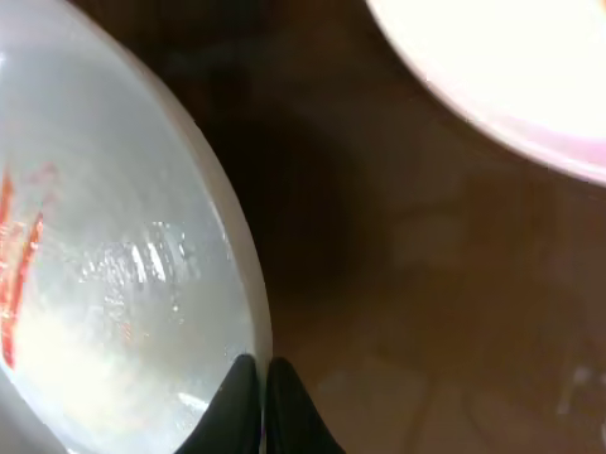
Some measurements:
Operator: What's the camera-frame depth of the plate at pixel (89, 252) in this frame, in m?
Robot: 0.138 m.
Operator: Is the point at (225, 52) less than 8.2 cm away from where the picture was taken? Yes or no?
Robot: No.
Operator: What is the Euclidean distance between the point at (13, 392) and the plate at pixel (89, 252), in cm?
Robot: Close to 8.6 cm.
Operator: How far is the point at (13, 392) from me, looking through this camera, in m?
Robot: 0.166 m or so.
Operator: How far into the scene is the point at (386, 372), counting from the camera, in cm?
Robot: It's about 14.3 cm away.
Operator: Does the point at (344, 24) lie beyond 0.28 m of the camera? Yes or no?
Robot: No.
